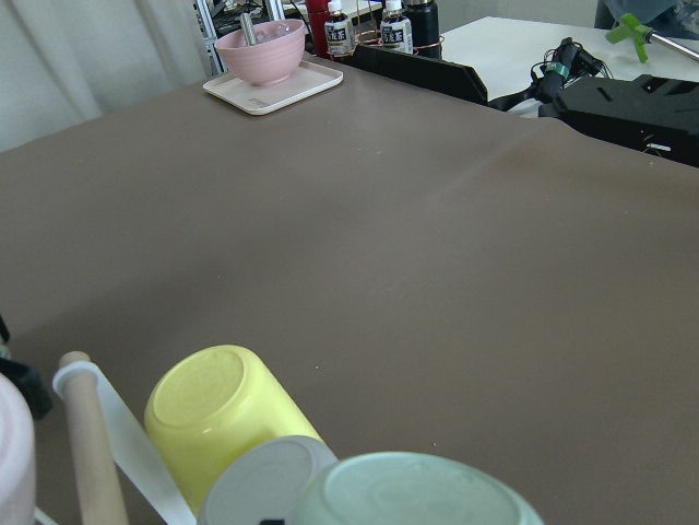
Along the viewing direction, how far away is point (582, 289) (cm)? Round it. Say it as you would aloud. Forty-five centimetres.
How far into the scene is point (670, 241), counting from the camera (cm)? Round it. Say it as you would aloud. Forty-eight centimetres.
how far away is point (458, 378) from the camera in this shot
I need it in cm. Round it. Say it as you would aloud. Forty centimetres.
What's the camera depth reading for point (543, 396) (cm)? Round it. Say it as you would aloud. Thirty-eight centimetres.
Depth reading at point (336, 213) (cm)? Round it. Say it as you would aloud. Sixty-three centimetres.
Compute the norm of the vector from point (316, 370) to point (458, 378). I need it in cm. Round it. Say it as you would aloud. Twelve centimetres.
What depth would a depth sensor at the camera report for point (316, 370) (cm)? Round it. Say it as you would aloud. Forty-four centimetres.
